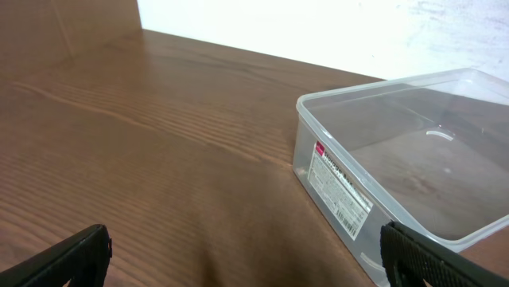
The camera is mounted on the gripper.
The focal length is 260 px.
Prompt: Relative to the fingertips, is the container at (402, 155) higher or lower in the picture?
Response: higher

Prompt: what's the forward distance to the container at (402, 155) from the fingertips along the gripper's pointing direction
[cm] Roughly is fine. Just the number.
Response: 26

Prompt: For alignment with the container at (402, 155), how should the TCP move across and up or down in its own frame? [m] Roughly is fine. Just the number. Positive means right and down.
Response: [0.21, 0.11]

